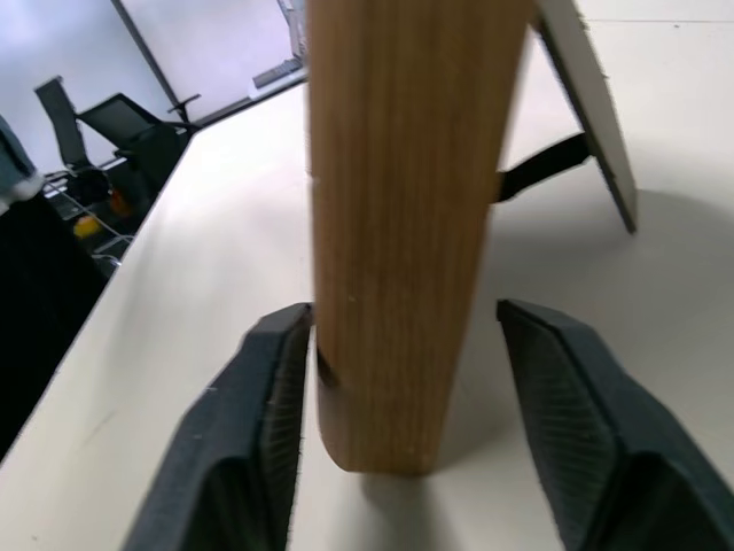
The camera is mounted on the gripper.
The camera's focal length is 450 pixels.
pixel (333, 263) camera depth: 3 in
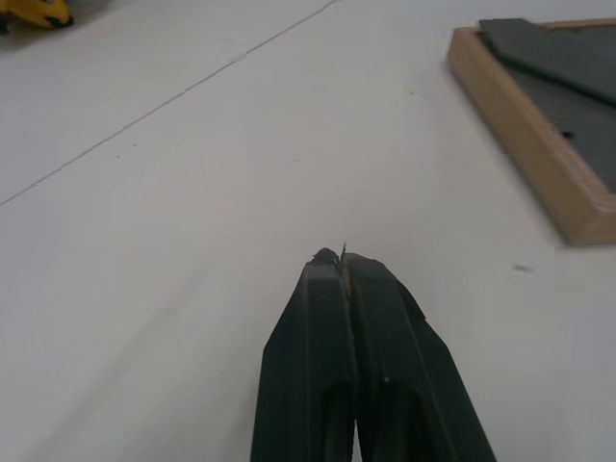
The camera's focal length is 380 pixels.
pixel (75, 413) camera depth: 5 in
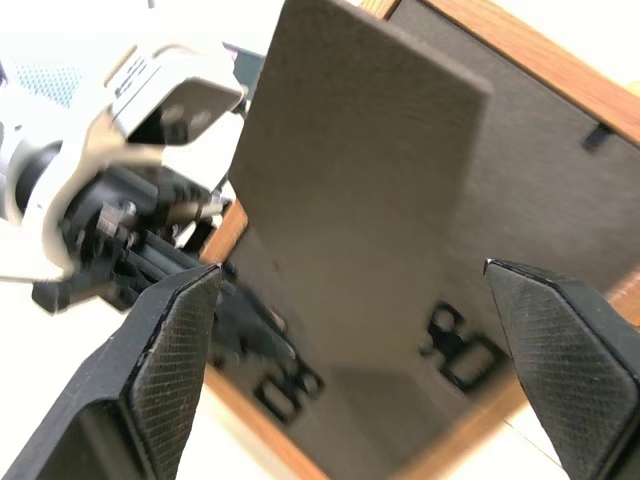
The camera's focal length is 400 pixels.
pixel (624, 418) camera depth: 2 in
